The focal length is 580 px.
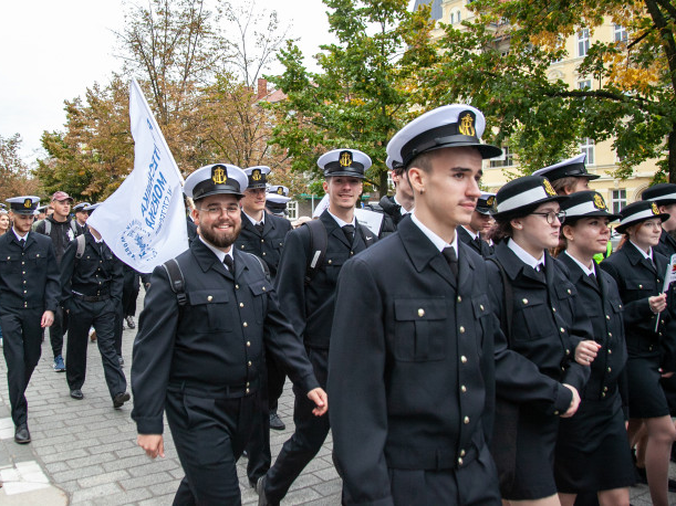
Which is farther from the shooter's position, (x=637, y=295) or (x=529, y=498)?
(x=637, y=295)

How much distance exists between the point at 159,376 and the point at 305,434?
1246 millimetres

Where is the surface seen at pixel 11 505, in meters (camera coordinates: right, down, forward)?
(-2.47, 1.91, 4.37)

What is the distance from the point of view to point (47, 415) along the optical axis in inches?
257

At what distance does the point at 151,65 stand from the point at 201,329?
18667mm

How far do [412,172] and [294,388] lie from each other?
7.33 ft

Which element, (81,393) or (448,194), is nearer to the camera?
(448,194)

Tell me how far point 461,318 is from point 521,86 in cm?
1035

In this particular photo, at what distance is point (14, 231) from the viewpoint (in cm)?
680

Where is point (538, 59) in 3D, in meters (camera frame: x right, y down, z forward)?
(4.27, -4.14, 12.30)

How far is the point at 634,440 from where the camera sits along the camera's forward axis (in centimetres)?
471

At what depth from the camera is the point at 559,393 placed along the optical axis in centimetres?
280

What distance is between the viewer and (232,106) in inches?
751

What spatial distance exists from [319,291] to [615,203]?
38.3m

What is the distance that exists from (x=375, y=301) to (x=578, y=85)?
4185 cm

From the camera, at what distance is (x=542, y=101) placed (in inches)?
449

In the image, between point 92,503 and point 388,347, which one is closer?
point 388,347

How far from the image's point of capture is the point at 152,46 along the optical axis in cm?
1963

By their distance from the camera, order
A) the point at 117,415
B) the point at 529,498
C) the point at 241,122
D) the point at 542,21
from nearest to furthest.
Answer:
the point at 529,498 → the point at 117,415 → the point at 542,21 → the point at 241,122

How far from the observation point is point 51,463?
16.9 feet

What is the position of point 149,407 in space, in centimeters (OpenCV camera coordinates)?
(-99, 82, 305)

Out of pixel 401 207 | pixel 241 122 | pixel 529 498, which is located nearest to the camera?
pixel 529 498

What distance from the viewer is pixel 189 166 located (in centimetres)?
1999
